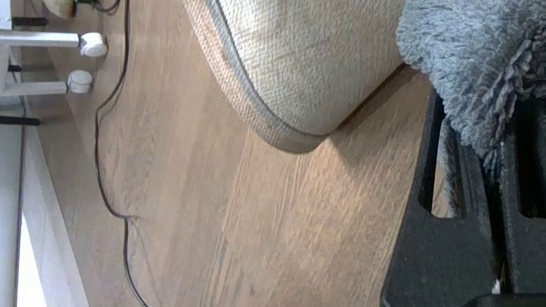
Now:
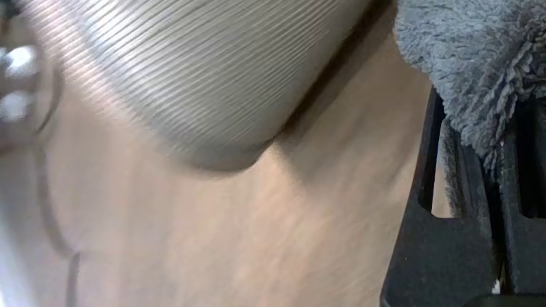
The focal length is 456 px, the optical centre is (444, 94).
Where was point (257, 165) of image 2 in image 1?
[314, 151]
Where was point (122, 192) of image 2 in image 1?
[181, 164]
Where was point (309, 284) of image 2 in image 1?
[347, 245]
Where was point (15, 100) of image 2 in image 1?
[79, 77]
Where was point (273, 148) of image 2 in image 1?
[327, 137]
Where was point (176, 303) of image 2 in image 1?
[225, 260]
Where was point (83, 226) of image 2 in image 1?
[138, 191]
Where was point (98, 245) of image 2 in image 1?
[151, 208]
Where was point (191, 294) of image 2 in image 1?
[239, 252]
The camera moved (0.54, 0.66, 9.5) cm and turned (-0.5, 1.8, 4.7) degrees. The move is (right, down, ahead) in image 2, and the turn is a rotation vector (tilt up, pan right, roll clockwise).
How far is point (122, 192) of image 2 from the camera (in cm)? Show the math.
Same point in image 1: (181, 164)
Lens distortion: small
With the camera's turn undone = (181, 164) rotated by (0.5, -1.8, -4.7) degrees = (169, 183)
Shift in x = 169 − 122 = 47 px
Pixels from centre = 169 − 444 = -275 px
Depth = (focal length × move right − pixels from centre × move ahead) / shift = (456 × 0.54 − (-275) × 9.5) / 47 = (246.24 − (-2612.5)) / 47 = 2858.74 / 47 = 60.8 cm
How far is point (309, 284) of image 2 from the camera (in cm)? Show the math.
Same point in image 1: (347, 245)
Lens distortion: small
With the camera's turn undone = (347, 245) rotated by (0.5, -1.8, -4.7) degrees = (345, 250)
Shift in x = 345 − 309 = 36 px
Pixels from centre = 345 − 444 = -99 px
Depth = (focal length × move right − pixels from centre × move ahead) / shift = (456 × 0.54 − (-99) × 9.5) / 36 = (246.24 − (-940.5)) / 36 = 1186.74 / 36 = 33.0 cm
